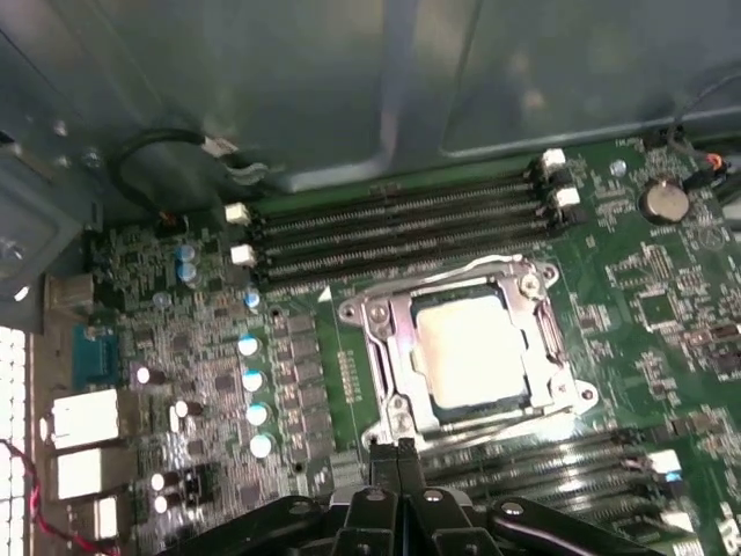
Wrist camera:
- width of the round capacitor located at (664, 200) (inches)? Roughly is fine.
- I'd estimate 1 in.
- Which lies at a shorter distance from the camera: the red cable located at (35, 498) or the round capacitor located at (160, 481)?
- The red cable sits closer.
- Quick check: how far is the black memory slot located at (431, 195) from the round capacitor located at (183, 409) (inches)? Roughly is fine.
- Around 6 in, point to point.
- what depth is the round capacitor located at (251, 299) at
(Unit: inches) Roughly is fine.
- The depth is 8 in.
